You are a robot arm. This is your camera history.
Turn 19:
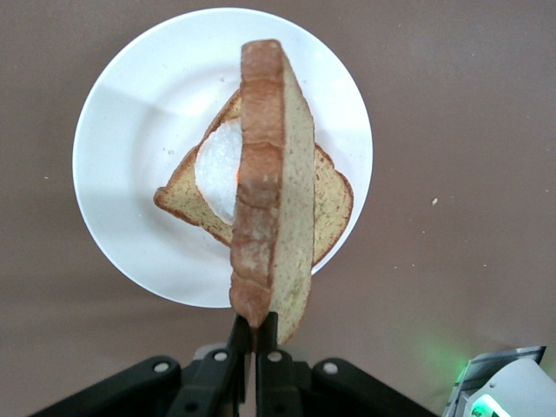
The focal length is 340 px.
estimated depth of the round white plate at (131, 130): 23 cm
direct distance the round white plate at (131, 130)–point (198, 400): 19 cm
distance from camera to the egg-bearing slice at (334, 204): 28 cm
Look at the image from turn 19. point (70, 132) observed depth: 23 cm
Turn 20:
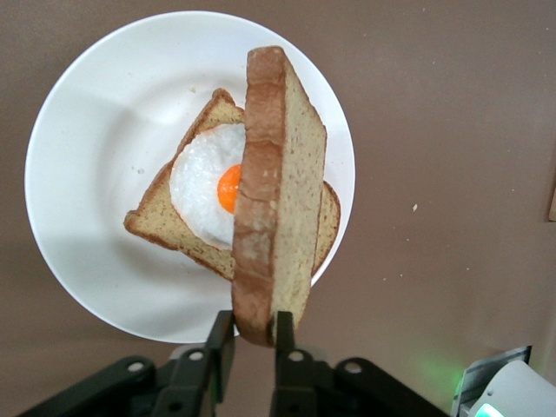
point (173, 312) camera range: 24 cm
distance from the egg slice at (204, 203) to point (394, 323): 29 cm
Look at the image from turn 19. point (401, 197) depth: 36 cm
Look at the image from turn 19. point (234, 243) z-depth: 15 cm
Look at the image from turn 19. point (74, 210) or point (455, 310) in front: Point (74, 210)
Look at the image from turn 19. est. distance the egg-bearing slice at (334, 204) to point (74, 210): 20 cm
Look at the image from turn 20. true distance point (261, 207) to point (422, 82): 28 cm
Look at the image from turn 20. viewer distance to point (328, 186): 27 cm
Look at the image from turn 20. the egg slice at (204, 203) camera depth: 23 cm
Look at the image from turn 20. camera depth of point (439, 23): 34 cm
